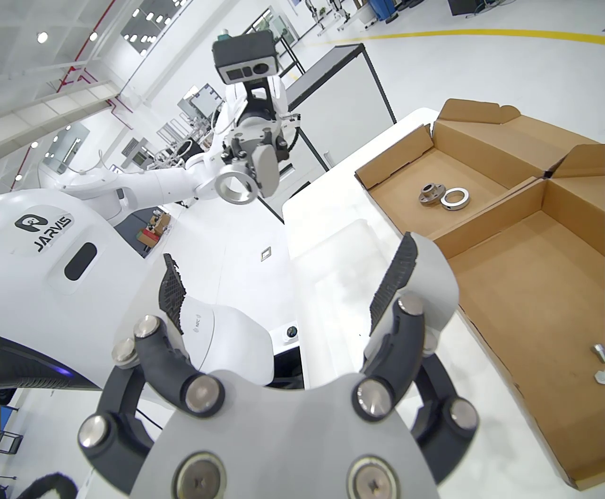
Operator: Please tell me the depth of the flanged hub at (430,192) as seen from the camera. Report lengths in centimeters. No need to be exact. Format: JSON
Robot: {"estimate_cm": 47}
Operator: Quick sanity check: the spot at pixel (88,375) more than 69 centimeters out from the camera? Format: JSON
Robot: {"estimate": false}
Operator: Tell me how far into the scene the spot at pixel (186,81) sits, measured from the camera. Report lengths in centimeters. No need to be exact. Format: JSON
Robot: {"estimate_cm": 526}
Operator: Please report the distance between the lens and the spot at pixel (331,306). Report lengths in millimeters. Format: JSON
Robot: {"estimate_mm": 495}
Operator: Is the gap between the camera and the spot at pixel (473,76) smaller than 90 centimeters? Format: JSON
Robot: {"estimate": false}
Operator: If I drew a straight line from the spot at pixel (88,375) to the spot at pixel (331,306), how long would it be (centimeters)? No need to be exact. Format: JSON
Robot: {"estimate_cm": 42}
